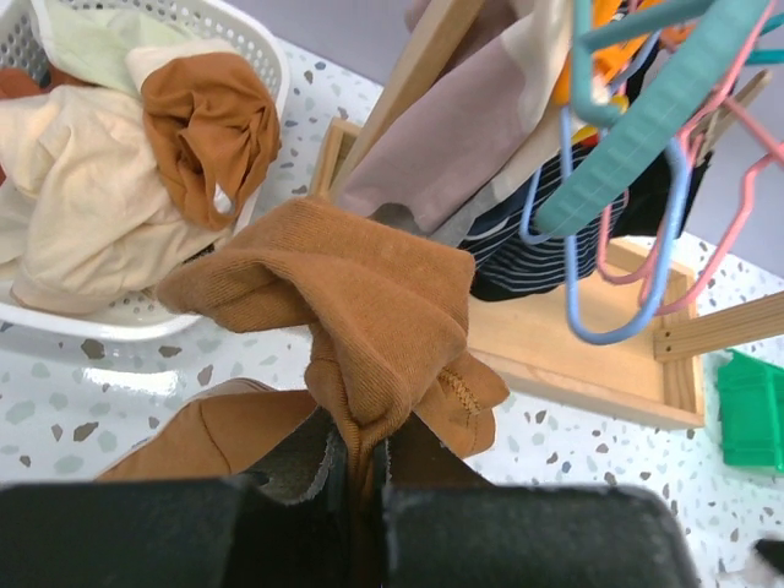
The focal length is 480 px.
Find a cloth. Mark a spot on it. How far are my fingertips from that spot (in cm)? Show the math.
Where the fingertips would meet: at (373, 377), depth ~ 14.8 cm
Cloth: at (211, 116), depth ~ 38.1 cm
Forward = object depth - fingertip depth = 38.1 - 14.8 = 23.3 cm
Right of the fingertips ~ -14.3 cm
Down from the fingertips ~ -17.0 cm
Distance = sqrt(forward**2 + right**2 + down**2) = sqrt(23.3**2 + (-14.3)**2 + (-17.0)**2) = 32.2 cm
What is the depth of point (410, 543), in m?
0.03
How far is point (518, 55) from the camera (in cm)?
20.5
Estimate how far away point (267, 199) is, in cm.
53.4
